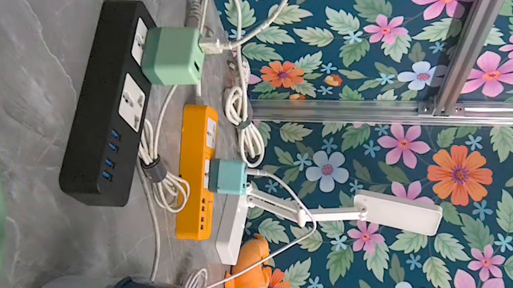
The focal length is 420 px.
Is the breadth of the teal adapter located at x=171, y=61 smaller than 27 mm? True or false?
false
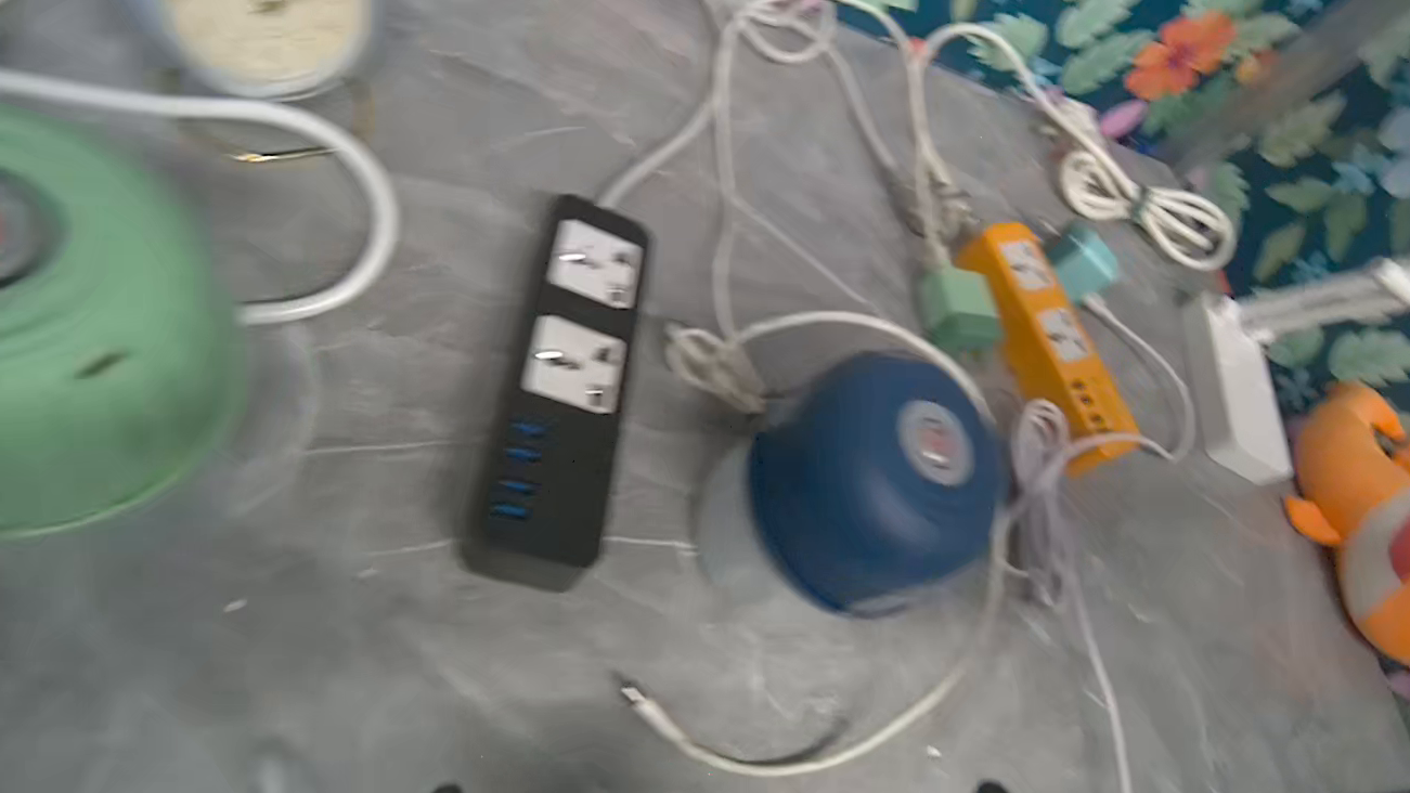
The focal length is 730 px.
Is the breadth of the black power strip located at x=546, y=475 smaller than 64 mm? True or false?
true
